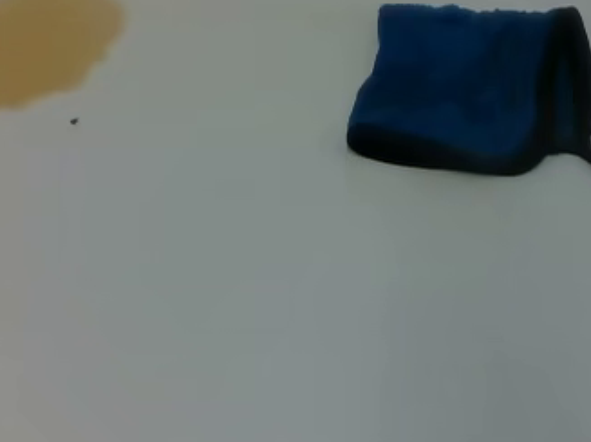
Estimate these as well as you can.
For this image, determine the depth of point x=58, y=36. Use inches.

24.8

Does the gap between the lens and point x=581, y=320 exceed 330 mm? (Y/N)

Y.

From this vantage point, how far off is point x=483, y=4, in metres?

0.636

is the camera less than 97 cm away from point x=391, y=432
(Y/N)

Y.

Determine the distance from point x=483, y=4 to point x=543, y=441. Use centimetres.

27.0

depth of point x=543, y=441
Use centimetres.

48.6

